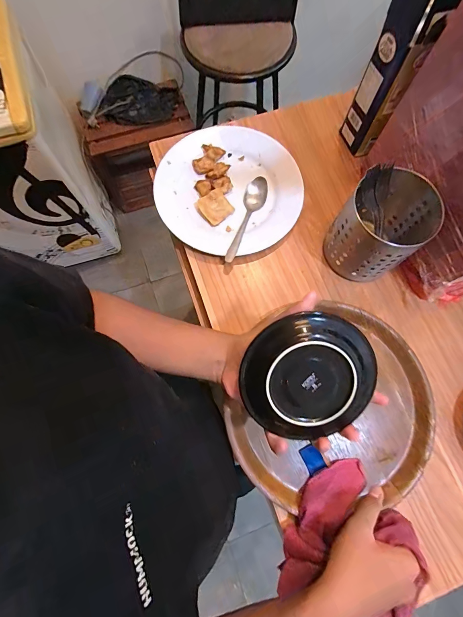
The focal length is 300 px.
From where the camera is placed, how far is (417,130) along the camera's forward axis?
41.2 centimetres

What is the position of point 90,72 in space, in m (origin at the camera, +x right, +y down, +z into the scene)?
(-0.533, -0.892, 1.151)

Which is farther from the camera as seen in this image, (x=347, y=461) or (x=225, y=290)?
(x=225, y=290)

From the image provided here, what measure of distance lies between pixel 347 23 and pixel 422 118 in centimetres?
132.5

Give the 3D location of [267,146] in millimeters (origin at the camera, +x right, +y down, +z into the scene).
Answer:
(65, -291, 543)

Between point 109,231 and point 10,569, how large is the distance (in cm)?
146.9

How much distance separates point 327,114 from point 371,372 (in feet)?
1.604

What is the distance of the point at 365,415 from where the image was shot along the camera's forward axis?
1.470 feet

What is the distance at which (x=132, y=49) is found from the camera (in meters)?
1.166

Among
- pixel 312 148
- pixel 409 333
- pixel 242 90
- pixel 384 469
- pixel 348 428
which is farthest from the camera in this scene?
pixel 242 90

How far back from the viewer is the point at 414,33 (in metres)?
0.371

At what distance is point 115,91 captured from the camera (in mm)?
1244

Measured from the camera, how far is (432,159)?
40.3cm

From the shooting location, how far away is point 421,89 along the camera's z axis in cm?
39.1

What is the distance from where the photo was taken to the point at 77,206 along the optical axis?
3.817 feet

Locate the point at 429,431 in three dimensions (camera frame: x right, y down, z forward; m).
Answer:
(0.277, 0.173, 0.423)

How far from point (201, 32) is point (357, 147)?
80.1 cm

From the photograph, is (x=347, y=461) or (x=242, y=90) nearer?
(x=347, y=461)

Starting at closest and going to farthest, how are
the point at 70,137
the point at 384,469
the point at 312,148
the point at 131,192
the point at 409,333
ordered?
the point at 384,469, the point at 409,333, the point at 312,148, the point at 70,137, the point at 131,192

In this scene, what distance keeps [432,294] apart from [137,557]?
473 millimetres

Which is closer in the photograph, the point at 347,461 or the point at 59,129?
the point at 347,461

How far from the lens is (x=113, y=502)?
19.9 centimetres

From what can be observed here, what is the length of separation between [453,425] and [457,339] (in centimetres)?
16.0
